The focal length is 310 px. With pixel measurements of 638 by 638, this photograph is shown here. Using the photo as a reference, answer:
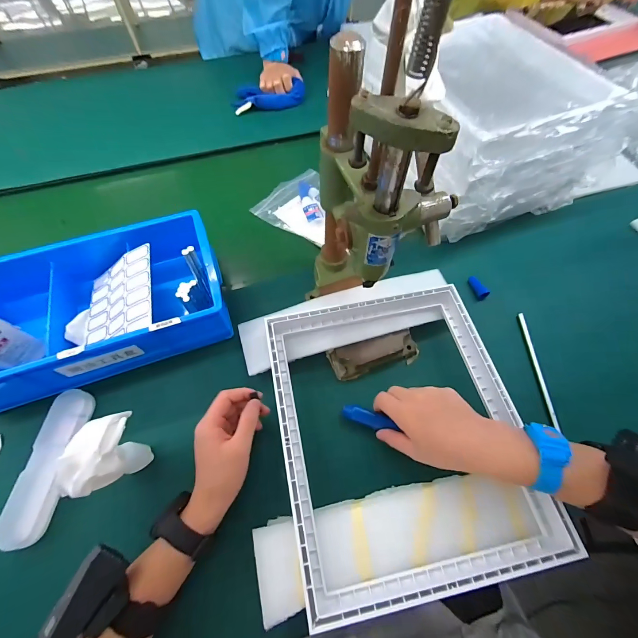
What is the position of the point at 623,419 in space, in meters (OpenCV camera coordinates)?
(0.464, 0.154, 0.478)

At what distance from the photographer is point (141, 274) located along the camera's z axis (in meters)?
0.457

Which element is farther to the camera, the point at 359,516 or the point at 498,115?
the point at 498,115

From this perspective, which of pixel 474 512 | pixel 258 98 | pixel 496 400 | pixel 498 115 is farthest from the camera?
pixel 258 98

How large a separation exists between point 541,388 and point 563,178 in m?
0.341

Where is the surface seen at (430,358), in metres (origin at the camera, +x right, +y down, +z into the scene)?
(0.163, 0.058, 0.461)

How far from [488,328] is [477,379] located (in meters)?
0.136

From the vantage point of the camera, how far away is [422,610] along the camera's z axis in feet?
1.433

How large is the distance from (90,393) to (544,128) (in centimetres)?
70.4

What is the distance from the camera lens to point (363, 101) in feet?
0.712

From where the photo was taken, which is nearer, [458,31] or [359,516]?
[359,516]

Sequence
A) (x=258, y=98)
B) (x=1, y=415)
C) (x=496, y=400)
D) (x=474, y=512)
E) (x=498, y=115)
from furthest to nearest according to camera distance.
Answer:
(x=258, y=98) → (x=498, y=115) → (x=1, y=415) → (x=496, y=400) → (x=474, y=512)

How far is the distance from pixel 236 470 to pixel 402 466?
19.9 centimetres

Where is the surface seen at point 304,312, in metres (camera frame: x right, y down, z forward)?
(-0.020, -0.009, 0.435)

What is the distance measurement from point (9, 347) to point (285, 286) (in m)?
0.401

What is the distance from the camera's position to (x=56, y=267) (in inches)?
18.75

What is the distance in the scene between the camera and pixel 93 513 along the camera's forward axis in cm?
37.5

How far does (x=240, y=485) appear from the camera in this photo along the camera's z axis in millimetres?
353

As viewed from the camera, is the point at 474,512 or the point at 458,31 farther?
the point at 458,31

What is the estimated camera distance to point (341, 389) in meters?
0.447

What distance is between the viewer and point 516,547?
32.2 cm

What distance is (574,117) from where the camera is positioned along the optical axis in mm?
424

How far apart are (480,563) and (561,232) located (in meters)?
0.522
